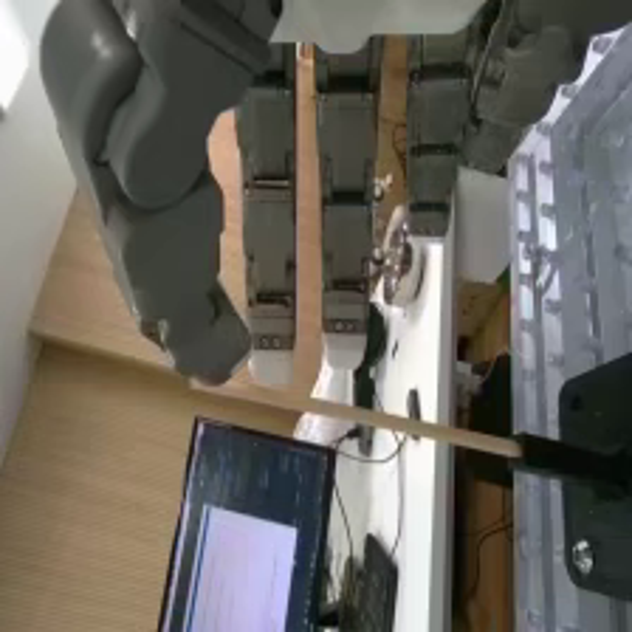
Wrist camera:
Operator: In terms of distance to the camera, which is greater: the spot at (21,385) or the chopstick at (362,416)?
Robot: That's the spot at (21,385).
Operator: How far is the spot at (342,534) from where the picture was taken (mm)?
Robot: 990 mm, roughly.
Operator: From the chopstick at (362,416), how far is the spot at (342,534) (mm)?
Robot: I get 928 mm.
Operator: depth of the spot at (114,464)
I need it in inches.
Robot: About 95.1 in.
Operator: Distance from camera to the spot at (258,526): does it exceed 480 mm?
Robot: yes
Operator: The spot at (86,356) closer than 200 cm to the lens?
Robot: no
